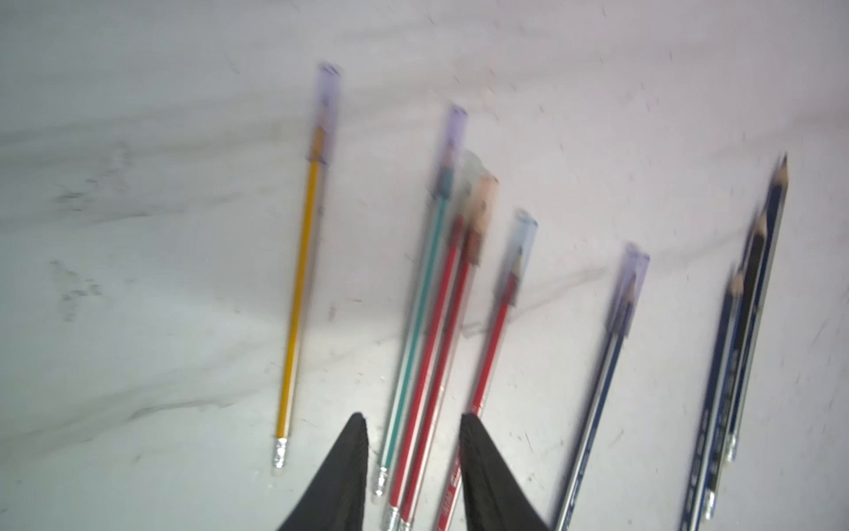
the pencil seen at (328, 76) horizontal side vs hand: left
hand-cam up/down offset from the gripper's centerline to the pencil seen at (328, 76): 99 millimeters up
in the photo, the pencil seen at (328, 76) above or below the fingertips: above
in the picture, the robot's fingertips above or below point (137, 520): above
